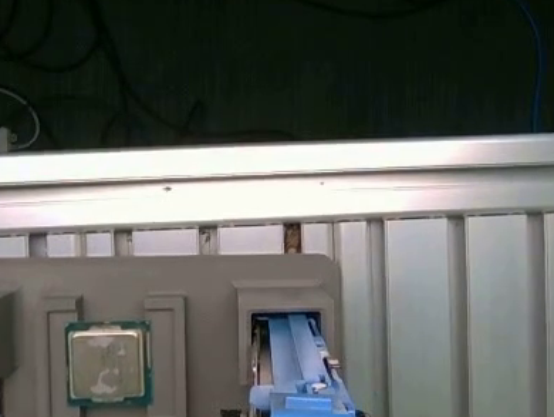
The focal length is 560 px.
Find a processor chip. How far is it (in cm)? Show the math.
Position in the image: (105, 352)
Opposite edges: (107, 324), (109, 404)
Apparent size = √((109 − 107)² + (404 − 324)²) = 80 px
Actual size ≈ 3.5 cm
Distance = focal length × actual size ÷ apparent size = 560 × 3.5 ÷ 80 = 24.5 cm
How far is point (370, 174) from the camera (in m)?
0.271
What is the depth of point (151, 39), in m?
1.084
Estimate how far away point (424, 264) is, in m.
0.272
